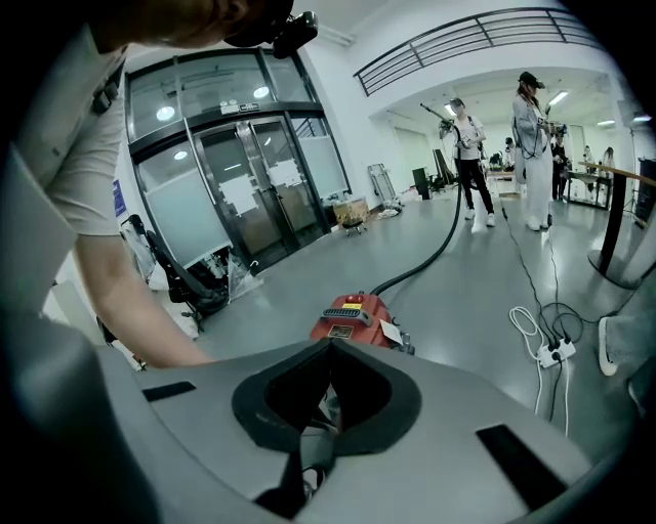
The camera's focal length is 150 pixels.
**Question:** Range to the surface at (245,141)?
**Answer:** 74.0 in

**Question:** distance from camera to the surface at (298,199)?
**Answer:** 102.0 in

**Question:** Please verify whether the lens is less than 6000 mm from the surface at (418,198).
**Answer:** Yes

